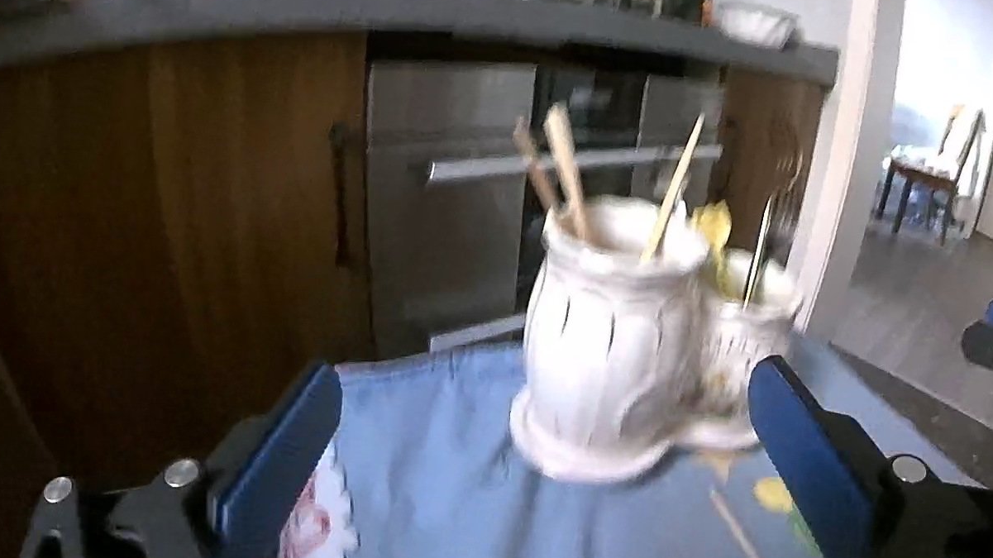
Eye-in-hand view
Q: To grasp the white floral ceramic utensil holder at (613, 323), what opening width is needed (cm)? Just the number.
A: 9.0
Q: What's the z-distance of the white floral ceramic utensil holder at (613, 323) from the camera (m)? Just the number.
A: 0.229
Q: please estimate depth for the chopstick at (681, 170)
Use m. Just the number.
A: 0.276
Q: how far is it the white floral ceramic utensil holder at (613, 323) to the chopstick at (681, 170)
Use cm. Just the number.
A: 10.1
